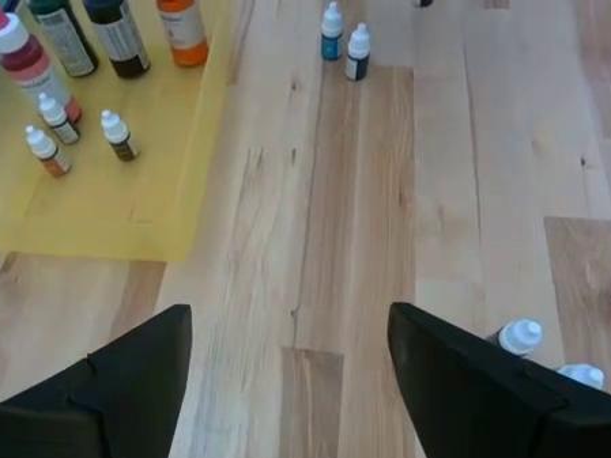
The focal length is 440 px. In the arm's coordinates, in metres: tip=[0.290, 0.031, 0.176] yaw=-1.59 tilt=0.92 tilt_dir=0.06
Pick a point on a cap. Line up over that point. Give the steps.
Cap: at (520, 335)
Spot straight below the gripper: (303, 442)
Offset right in the picture ~ 0.119 m
Offset up in the picture ~ 0.044 m
Picture right, in the arm's axes = (cos(yaw), sin(yaw)) = (cos(-1.59), sin(-1.59)) = (-0.019, -1.000)
Picture up, in the arm's axes = (-sin(yaw), cos(yaw)) = (1.000, -0.019)
Move = offset right * picture right + offset up * picture up = 0.119 * (-0.019, -1.000) + 0.044 * (1.000, -0.019) = (0.042, -0.120) m
New position = tip + move = (0.290, 0.031) + (0.042, -0.120) = (0.332, -0.089) m
Length of the move = sqrt(0.042**2 + (-0.120)**2) = 0.127 m
Lined up before moving (within 0.02 m)? 0.127 >= 0.02, so no
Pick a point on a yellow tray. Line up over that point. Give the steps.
Yellow tray: at (55, 205)
Spot straight below the gripper: (303, 442)
Offset right in the picture ~ -0.190 m
Offset up in the picture ~ 0.179 m
Picture right, in the arm's axes = (cos(yaw), sin(yaw)) = (cos(-1.59), sin(-1.59)) = (-0.019, -1.000)
Picture up, in the arm's axes = (-sin(yaw), cos(yaw)) = (1.000, -0.019)
Move = offset right * picture right + offset up * picture up = -0.190 * (-0.019, -1.000) + 0.179 * (1.000, -0.019) = (0.183, 0.187) m
New position = tip + move = (0.290, 0.031) + (0.183, 0.187) = (0.473, 0.218) m
Length of the move = sqrt(0.183**2 + 0.187**2) = 0.262 m
Lined up before moving (within 0.02 m)? 0.262 >= 0.02, so no
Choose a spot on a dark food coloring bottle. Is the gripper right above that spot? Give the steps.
Dark food coloring bottle: at (124, 48)
Spot straight below the gripper: (303, 442)
Offset right in the picture ~ -0.136 m
Offset up in the picture ~ 0.310 m
Picture right, in the arm's axes = (cos(yaw), sin(yaw)) = (cos(-1.59), sin(-1.59)) = (-0.019, -1.000)
Picture up, in the arm's axes = (-sin(yaw), cos(yaw)) = (1.000, -0.019)
Move = offset right * picture right + offset up * picture up = -0.136 * (-0.019, -1.000) + 0.310 * (1.000, -0.019) = (0.313, 0.130) m
New position = tip + move = (0.290, 0.031) + (0.313, 0.130) = (0.603, 0.161) m
Length of the move = sqrt(0.313**2 + 0.130**2) = 0.339 m
Lined up (within 0.02 m)? 0.339 >= 0.02, so no
